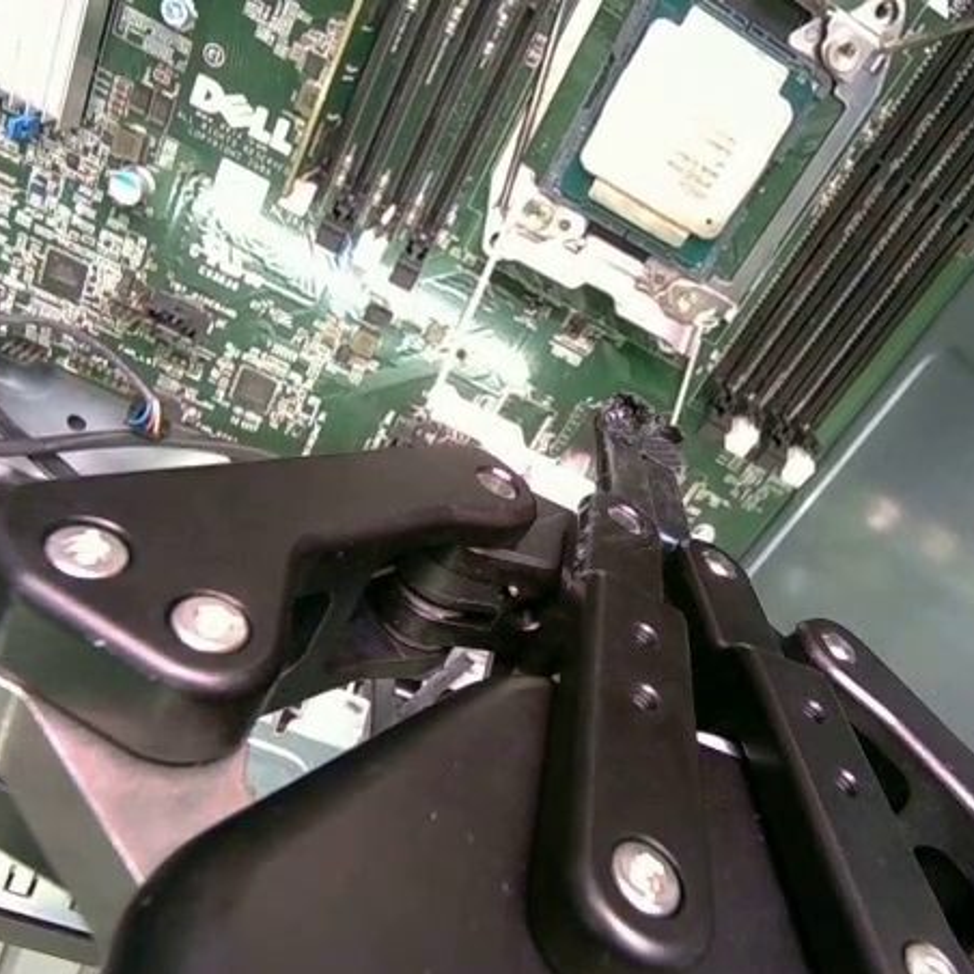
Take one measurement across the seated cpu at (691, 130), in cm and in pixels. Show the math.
True size ≈ 4.3 cm
Opposite edges: (614, 84), (761, 173)
Apparent size = √((761 - 614)² + (173 - 84)²) = 172 px
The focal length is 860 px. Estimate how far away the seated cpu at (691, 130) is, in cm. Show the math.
Distance from the camera = focal length · true size / apparent size = 860 · 4.3 / 172 = 21.5 cm
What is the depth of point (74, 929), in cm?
25.8
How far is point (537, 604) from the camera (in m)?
0.119
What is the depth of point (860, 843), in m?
0.078
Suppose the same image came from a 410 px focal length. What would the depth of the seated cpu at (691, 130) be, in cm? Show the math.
Distance from the camera = focal length · true size / apparent size = 410 · 4.3 / 172 = 10.2 cm
